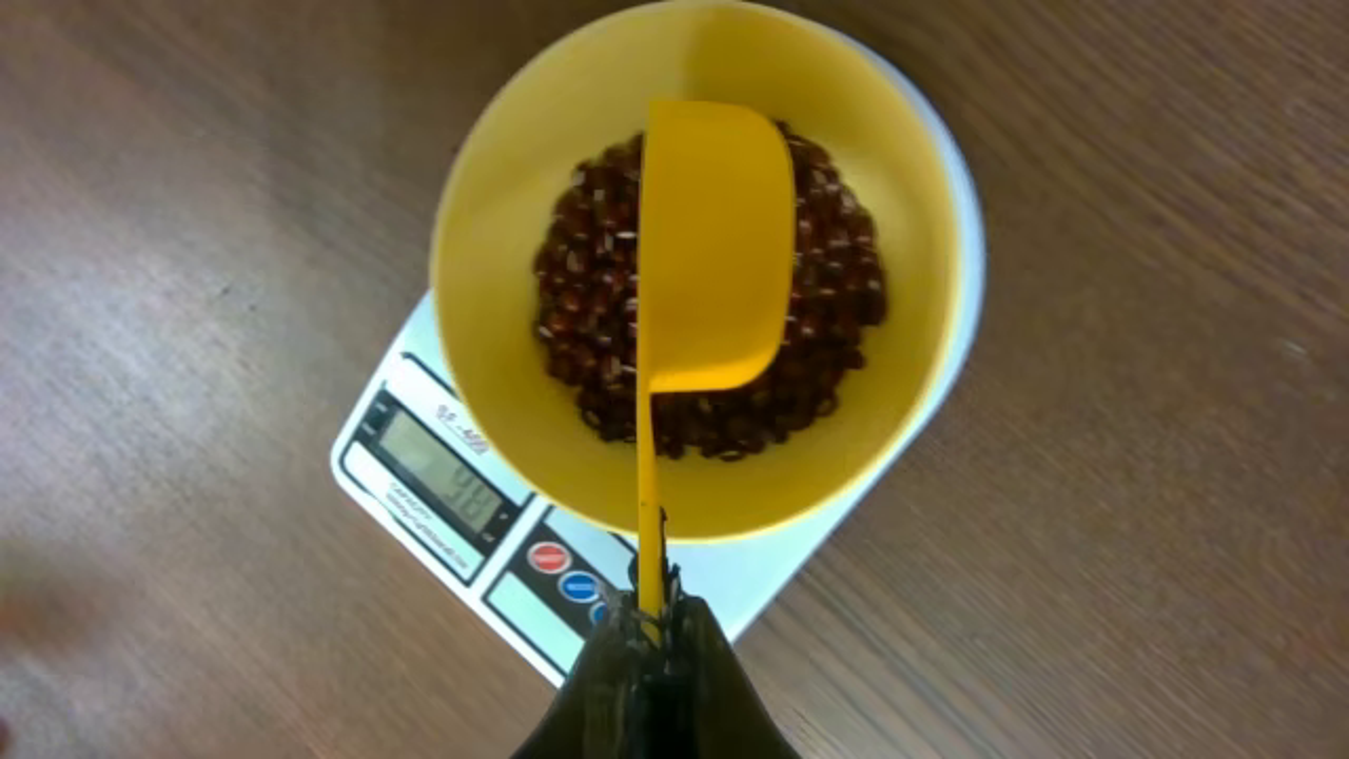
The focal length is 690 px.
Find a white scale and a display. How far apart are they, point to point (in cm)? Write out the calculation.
White scale: at (521, 559), depth ≈ 23.5 cm
Display: at (424, 456), depth ≈ 24.1 cm
Difference across the image ≈ 5.0 cm
Depth difference = 24.1 − 23.5 = 0.6 cm
Straight-line distance = √(difference across the image² + depth difference²) = √(5.0² + 0.6²) = 5.0 cm
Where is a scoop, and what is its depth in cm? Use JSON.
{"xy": [719, 199], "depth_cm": 14.1}
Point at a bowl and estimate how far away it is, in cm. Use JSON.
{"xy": [743, 53], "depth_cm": 15.6}
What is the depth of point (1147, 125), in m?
0.205
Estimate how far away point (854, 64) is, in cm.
14.1
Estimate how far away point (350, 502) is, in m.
0.269
